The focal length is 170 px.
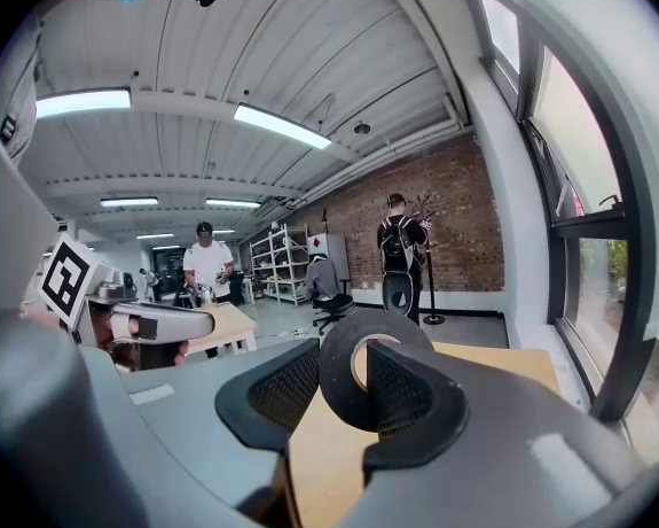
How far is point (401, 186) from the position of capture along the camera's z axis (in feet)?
8.126

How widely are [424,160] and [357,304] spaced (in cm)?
292.8

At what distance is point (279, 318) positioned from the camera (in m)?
3.343

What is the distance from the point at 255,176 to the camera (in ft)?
10.464

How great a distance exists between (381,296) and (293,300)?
7.222ft

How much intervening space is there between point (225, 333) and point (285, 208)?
402.7cm

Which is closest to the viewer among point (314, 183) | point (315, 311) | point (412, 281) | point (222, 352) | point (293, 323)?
point (412, 281)

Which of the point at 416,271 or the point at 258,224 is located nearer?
the point at 416,271

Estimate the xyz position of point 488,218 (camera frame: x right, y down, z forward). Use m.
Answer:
(2.029, -0.564, 1.650)

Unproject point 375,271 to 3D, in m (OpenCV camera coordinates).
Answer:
(0.843, 0.141, 3.107)

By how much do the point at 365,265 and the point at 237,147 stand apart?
9.739 feet

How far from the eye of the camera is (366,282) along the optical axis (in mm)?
3290

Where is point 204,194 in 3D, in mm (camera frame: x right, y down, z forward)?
(-2989, -1597, 3474)

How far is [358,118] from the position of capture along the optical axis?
189.6cm

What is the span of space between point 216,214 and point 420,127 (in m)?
5.587

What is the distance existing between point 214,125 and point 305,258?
3423 millimetres

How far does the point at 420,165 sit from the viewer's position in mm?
2194

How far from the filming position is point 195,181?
8.778ft

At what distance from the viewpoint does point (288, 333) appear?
2566 millimetres

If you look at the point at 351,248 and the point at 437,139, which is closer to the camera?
the point at 437,139

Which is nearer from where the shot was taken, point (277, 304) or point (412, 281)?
point (412, 281)

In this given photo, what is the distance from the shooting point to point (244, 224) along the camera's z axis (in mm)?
5608

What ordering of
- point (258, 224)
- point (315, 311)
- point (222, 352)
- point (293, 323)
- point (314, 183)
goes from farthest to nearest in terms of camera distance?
point (258, 224)
point (314, 183)
point (315, 311)
point (293, 323)
point (222, 352)
